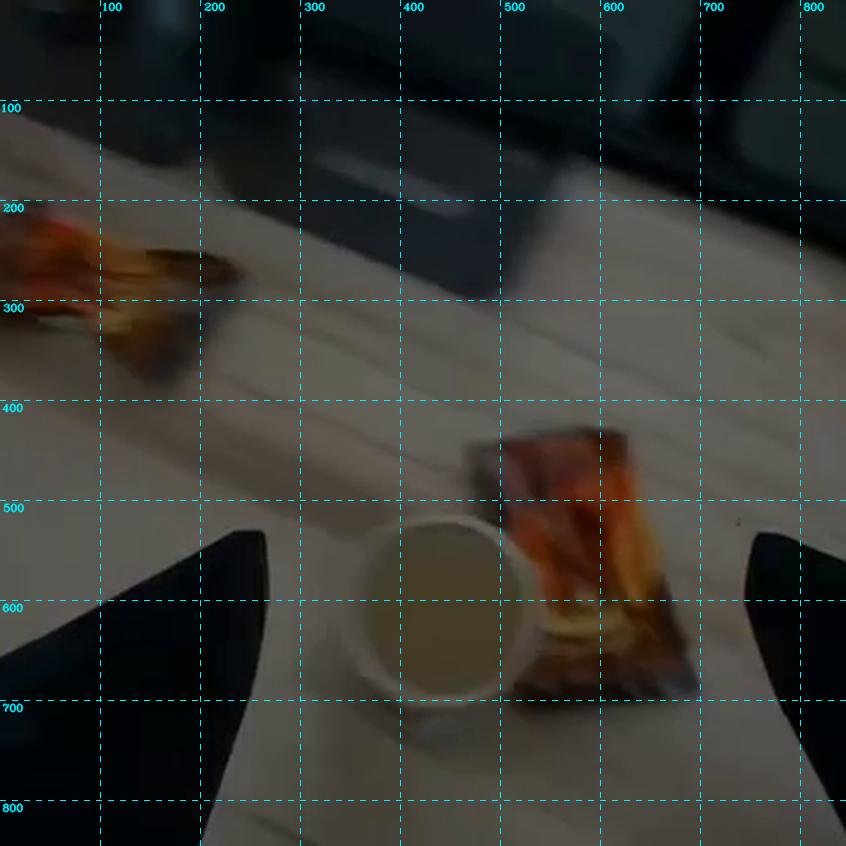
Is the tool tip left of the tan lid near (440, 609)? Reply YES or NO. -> NO
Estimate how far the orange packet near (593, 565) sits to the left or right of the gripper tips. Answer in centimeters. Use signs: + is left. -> -5.4
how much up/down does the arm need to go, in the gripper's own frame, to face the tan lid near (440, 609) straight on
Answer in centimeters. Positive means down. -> 7.3
